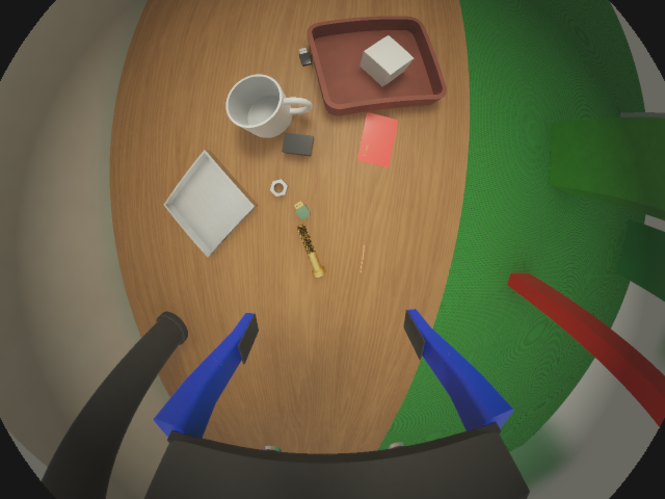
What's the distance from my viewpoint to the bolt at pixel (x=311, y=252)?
Looks like 38.5 cm.
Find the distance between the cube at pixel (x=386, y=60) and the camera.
Somewhere near 25.6 cm.
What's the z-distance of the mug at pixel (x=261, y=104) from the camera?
About 32.2 cm from the camera.
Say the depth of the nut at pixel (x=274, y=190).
I'd estimate 36.1 cm.
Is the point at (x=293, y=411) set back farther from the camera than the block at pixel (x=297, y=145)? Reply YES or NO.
YES
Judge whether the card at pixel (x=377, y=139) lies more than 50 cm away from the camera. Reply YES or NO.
NO
